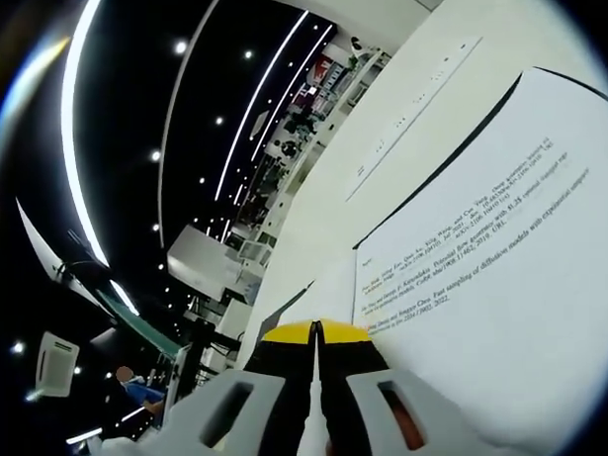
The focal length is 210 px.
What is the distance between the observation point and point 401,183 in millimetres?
153

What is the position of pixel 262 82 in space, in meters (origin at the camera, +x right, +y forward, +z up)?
(-1.002, 3.959, 3.393)

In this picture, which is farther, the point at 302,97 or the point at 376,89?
the point at 302,97

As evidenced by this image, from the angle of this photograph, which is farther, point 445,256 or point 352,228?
point 352,228

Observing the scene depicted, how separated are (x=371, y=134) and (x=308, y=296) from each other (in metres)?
0.266

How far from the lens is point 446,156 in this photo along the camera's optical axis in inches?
4.30

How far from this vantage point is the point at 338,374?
0.060 meters

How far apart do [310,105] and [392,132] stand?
497.4cm

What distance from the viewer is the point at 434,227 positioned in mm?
89

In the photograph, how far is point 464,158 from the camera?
0.276ft

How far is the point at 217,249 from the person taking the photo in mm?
4348

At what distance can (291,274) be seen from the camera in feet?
1.116

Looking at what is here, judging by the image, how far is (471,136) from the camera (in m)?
0.089

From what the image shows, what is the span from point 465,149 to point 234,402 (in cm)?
15.5

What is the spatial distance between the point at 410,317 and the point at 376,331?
23 millimetres

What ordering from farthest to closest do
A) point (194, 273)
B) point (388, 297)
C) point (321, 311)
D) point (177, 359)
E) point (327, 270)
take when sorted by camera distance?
point (194, 273) > point (177, 359) > point (327, 270) > point (321, 311) > point (388, 297)

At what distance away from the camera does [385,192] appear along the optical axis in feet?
0.573

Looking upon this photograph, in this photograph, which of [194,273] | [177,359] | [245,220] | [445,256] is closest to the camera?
[445,256]

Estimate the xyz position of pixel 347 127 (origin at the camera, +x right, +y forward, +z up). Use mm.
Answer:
(131, 578, 310)

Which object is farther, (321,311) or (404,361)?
(321,311)

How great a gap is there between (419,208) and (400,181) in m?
0.057

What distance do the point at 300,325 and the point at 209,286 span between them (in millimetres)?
4537

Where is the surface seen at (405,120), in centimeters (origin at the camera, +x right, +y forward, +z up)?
(11.7, 19.8, 12.6)
